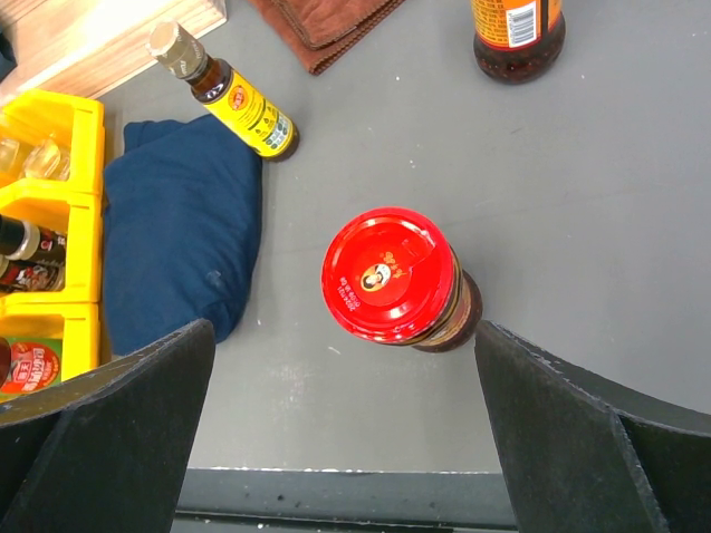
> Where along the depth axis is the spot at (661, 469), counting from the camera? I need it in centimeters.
6.0 cm.
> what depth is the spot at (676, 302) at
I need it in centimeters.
27.4 cm.
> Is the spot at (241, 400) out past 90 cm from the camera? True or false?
False.
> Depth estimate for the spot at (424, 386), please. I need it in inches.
12.7 in.
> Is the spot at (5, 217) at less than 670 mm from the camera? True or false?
True.
